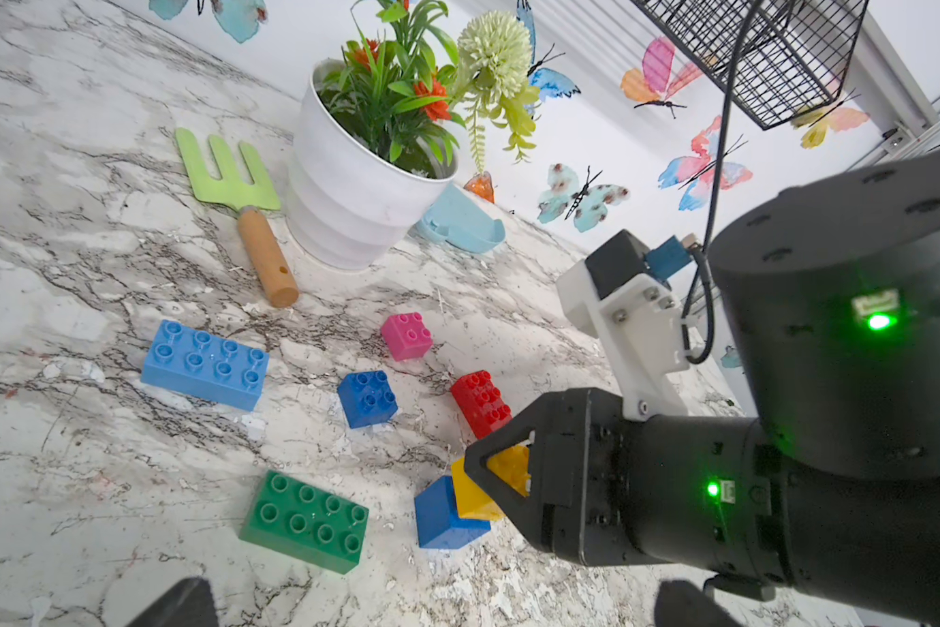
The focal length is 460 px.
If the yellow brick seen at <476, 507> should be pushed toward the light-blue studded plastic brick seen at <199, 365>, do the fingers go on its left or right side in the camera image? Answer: right
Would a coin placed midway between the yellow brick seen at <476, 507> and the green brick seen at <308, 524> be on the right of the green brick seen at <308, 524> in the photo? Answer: yes
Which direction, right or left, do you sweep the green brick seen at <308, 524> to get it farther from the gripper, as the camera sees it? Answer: left
